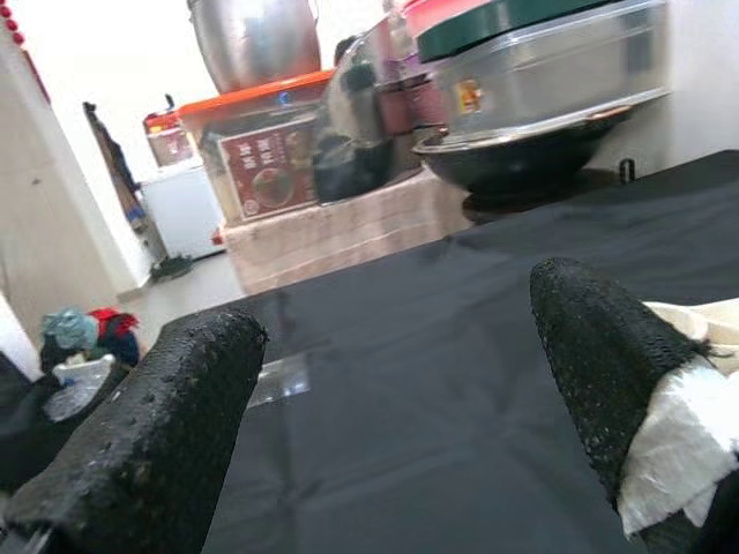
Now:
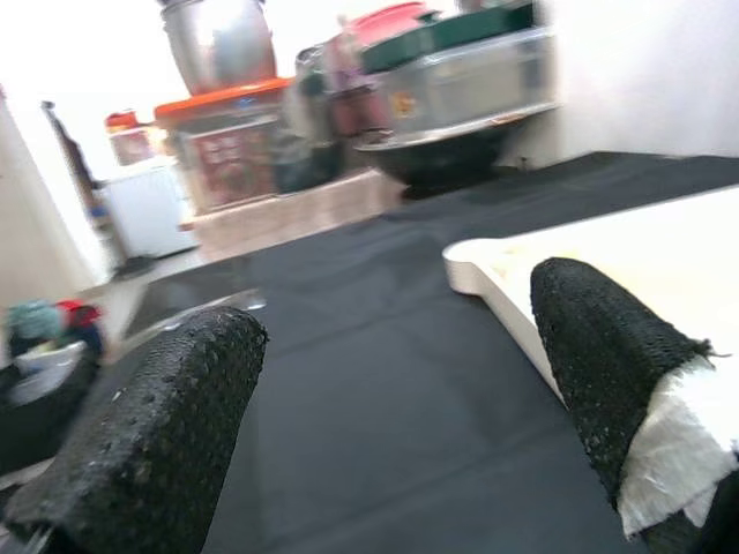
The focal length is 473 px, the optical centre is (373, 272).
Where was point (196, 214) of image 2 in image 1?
[228, 224]
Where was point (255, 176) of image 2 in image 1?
[293, 182]
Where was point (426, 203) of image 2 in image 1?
[509, 223]
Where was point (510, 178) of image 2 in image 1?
[610, 187]
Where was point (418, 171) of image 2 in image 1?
[488, 178]
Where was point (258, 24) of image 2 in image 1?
[298, 10]
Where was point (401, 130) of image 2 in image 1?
[466, 128]
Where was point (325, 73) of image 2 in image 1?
[371, 63]
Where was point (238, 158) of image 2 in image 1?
[274, 162]
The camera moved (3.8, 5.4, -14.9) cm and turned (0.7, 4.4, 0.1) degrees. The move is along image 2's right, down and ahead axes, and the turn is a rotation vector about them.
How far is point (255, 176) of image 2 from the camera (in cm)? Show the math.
Same point in image 1: (293, 182)
Lens distortion: small
Without the rotation = (293, 182) rotated by (-0.7, -4.4, -0.1) degrees = (255, 187)
Disparity in y = 187 - 176 = 11 px
Pixels from centre = 187 - 272 = -85 px
Depth = (focal length * move down - pixels from centre * move ahead) / disparity = (473 * 5.4 - (-85) * (-14.9)) / 11 = (2554.2 - 1266.5) / 11 = 1287.7 / 11 = 117.1 cm
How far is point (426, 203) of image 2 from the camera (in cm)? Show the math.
Same point in image 1: (509, 223)
Lens distortion: small
Without the rotation = (509, 223) rotated by (-0.7, -4.4, -0.1) degrees = (470, 229)
Disparity in x = 470 - 426 = 44 px
Pixels from centre = 470 - 373 = 97 px
Depth = (focal length * move right - pixels from centre * move ahead) / disparity = (473 * 3.8 - 97 * (-14.9)) / 44 = (1797.4 - (-1445.3)) / 44 = 3242.7 / 44 = 73.7 cm
